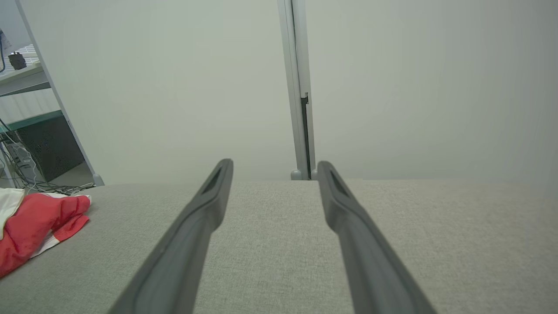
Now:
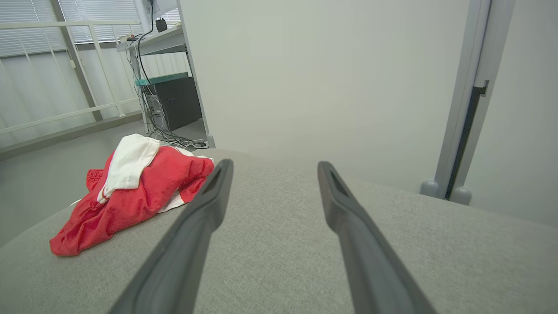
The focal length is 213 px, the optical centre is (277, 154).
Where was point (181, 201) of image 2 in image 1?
[56, 241]
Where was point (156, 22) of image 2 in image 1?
[9, 57]
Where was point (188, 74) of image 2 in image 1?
[61, 112]
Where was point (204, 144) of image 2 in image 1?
[93, 186]
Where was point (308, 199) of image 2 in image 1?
[180, 206]
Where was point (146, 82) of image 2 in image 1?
[3, 128]
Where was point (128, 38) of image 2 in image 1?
out of view
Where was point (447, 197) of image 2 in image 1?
[311, 178]
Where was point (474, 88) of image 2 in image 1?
[301, 99]
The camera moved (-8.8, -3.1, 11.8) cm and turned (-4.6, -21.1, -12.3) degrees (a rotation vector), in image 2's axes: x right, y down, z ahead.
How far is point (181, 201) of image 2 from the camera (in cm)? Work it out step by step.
In image 1: (56, 241)
Lens distortion: too large to triangulate
Depth ≈ 34.8 cm
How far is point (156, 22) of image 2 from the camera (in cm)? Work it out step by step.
In image 1: (9, 57)
Lens distortion: too large to triangulate
Depth ≈ 141.5 cm
